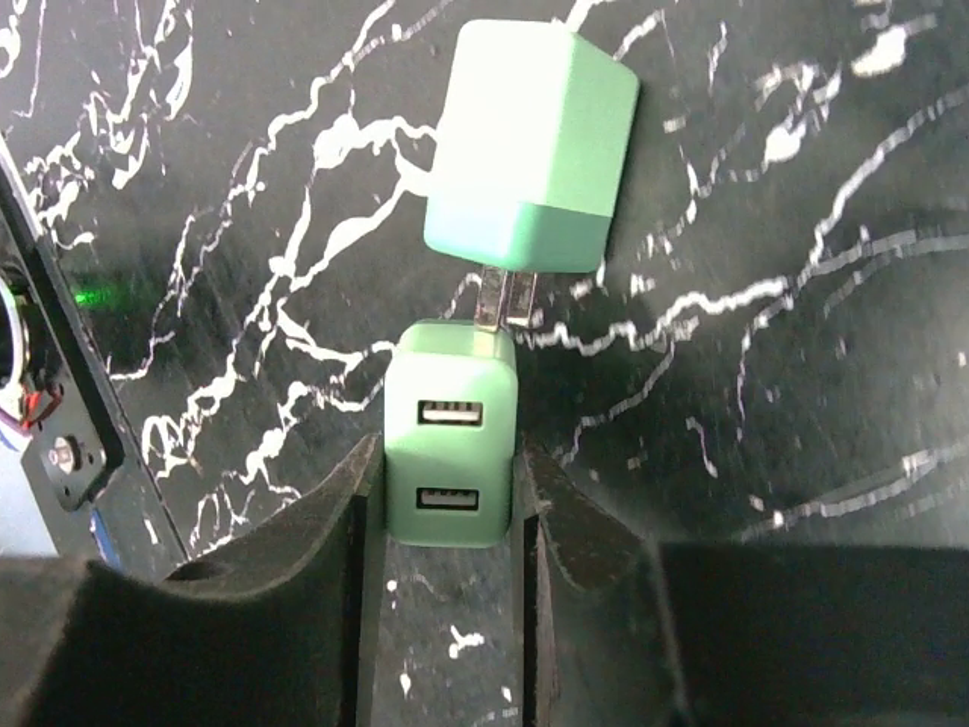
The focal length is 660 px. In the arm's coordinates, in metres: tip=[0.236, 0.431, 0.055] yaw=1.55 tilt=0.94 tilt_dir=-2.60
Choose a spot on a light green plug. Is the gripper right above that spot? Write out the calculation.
Light green plug: at (451, 370)
Spot straight below the gripper: (533, 422)
Error right in the image ≈ 0.013 m, after correcting for the viewing angle (in raw pixels, the point is left of the landing spot)
Error up in the image ≈ 0.020 m
Image right, in the arm's axes = (cos(yaw), sin(yaw)) = (cos(1.55), sin(1.55)) = (0.021, 1.000)
Image up, in the arm's axes = (-sin(yaw), cos(yaw)) = (-1.000, 0.021)
Move = error right × image right + error up × image up = 0.013 × (0.021, 1.000) + 0.020 × (-1.000, 0.021) = (-0.020, 0.013) m
Target = tip + move = (0.236, 0.431) + (-0.020, 0.013) = (0.216, 0.444) m
Length of the move = √((-0.020)² + 0.013²) = 0.024 m
Lined up (within 0.02 m)? 0.024 ≥ 0.02, so no
